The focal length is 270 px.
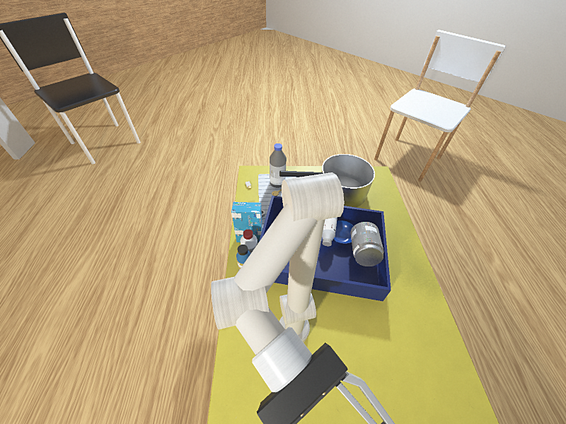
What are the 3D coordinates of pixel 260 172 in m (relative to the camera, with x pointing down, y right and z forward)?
(-0.175, -0.098, 1.197)

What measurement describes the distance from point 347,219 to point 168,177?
5.057ft

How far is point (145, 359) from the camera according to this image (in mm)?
1247

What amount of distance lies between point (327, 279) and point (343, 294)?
0.095 m

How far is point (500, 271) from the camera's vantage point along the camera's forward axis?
159.7cm

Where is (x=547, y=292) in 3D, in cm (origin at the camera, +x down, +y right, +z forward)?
(44.6, 146.8, 151.9)

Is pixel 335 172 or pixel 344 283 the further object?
pixel 335 172

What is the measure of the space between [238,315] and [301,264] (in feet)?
0.479

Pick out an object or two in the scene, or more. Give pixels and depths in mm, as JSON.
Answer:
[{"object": "bottle", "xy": [329, 231], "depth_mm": 897}, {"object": "box", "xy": [247, 218], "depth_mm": 849}]

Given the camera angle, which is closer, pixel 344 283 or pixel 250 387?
pixel 250 387

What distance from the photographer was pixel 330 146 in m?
2.366

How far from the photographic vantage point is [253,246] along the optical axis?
844 mm

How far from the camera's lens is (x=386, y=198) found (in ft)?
3.647

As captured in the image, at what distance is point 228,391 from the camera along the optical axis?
663 millimetres

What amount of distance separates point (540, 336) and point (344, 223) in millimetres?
1261

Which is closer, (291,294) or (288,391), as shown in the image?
(288,391)

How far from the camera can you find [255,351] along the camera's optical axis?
34.9 centimetres

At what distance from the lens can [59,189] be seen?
193.9cm
